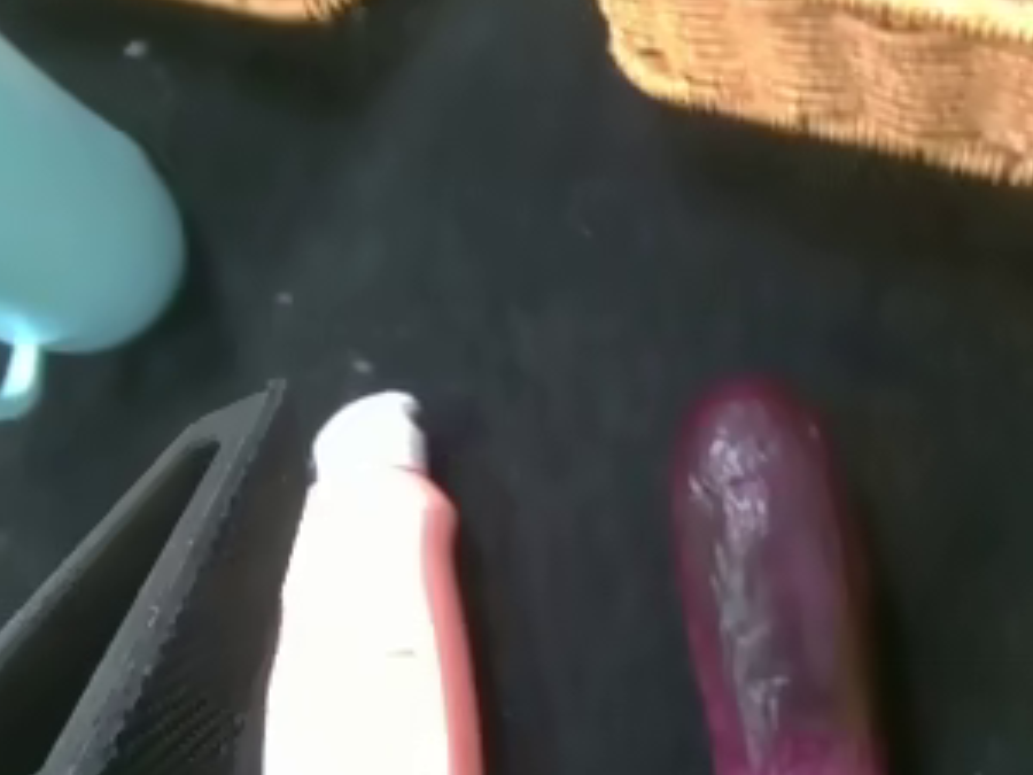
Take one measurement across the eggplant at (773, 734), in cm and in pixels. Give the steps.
True span: about 3.5 cm
Opposite edges: (709, 742), (873, 722)
Apparent span = sqrt((873 - 709)^2 + (742 - 722)^2) = 165 px
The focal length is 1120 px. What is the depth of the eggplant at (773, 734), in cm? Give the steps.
Depth = focal length * true span / apparent span = 1120 * 3.5 / 165 = 23.8 cm
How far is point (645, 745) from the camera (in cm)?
27.8
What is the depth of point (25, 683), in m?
0.08
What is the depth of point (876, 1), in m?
0.23
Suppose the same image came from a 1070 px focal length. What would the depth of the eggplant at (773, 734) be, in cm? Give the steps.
Depth = focal length * true span / apparent span = 1070 * 3.5 / 165 = 22.7 cm
